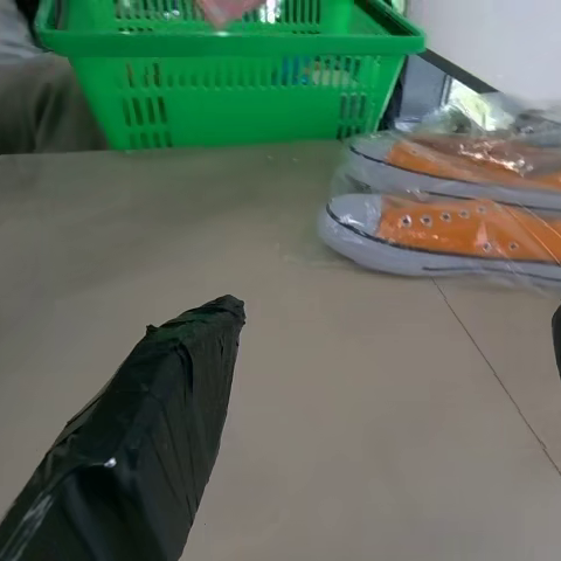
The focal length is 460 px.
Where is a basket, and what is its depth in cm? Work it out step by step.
Pixel: (188, 64)
Endpoints: (77, 74), (396, 74)
Apparent size = 396 - 77 = 319 px
Physical size ≈ 32.8 cm
Depth = focal length × physical size / apparent size = 460 × 32.8 / 319 = 47.3 cm
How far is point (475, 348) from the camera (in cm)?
34.7
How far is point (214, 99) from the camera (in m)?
0.48
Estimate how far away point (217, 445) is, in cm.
8.8
